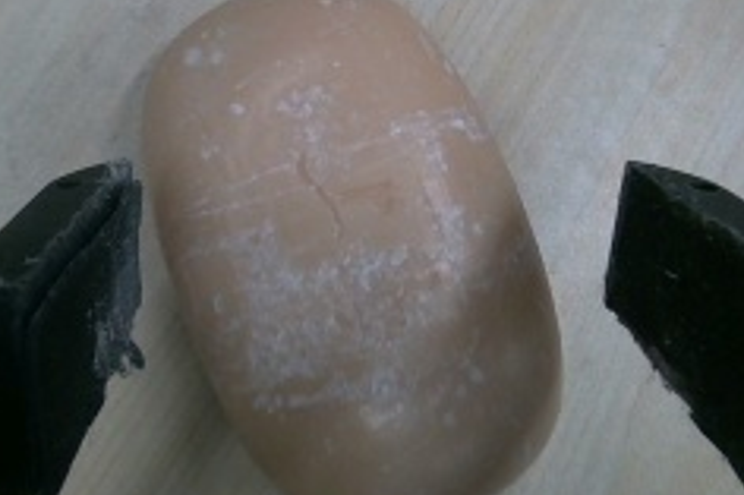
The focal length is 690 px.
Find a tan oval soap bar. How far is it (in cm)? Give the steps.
Location: (354, 263)
Opposite edges: (183, 315), (514, 194)
Size in the image = √((514 − 183)² + (315 − 194)²) = 352 px
True size ≈ 5.5 cm
Distance from the camera = focal length × true size ÷ size in the image = 690 × 5.5 ÷ 352 = 10.8 cm
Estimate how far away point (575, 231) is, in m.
0.133
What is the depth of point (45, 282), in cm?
6.9
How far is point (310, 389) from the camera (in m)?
0.099
